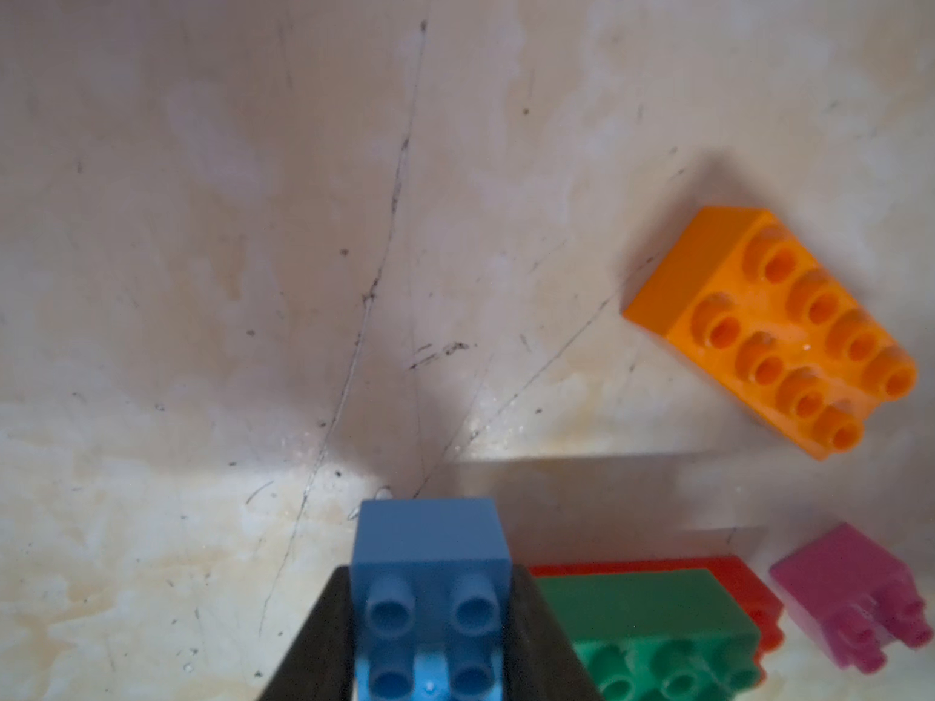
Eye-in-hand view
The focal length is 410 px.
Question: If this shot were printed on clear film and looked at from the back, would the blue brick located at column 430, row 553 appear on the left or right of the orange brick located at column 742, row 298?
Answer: Right.

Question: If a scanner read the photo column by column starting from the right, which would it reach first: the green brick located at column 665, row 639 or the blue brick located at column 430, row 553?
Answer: The green brick.

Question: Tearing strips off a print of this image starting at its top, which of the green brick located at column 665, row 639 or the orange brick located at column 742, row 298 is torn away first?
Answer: The orange brick.

